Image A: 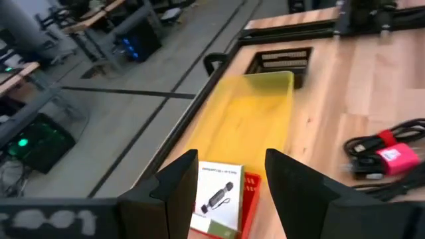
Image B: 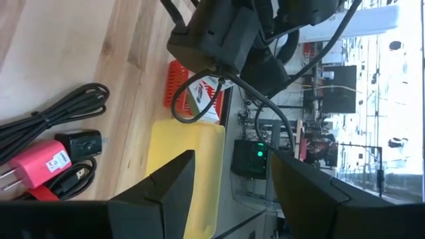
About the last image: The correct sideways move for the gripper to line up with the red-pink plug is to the left.
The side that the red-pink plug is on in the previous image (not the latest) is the right.
